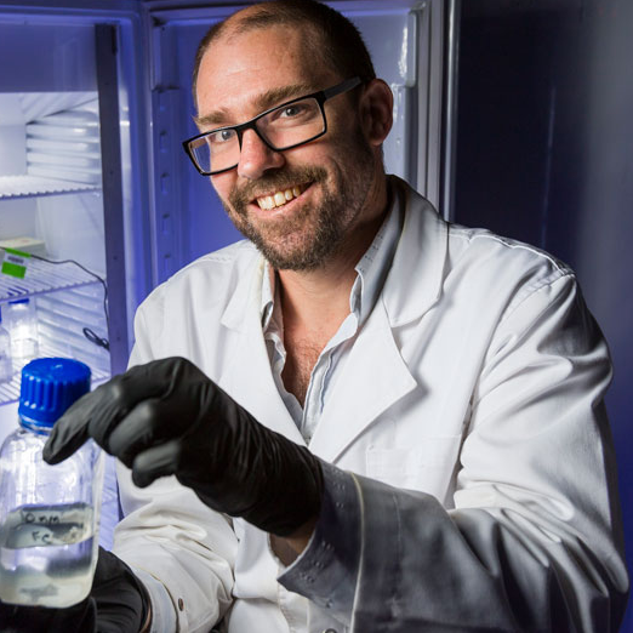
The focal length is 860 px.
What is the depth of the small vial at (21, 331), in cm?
273.2
